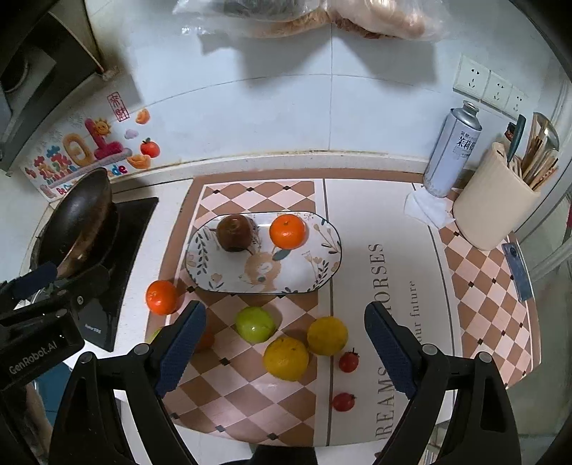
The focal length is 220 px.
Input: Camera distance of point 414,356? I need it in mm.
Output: The depth is 64 mm.
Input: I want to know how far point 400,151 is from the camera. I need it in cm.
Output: 44.6 cm or so.
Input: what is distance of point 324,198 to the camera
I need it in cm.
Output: 45.5 cm.
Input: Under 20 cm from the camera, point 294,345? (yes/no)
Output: no
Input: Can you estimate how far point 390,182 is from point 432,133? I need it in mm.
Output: About 167 mm.
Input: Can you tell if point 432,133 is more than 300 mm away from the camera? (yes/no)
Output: yes
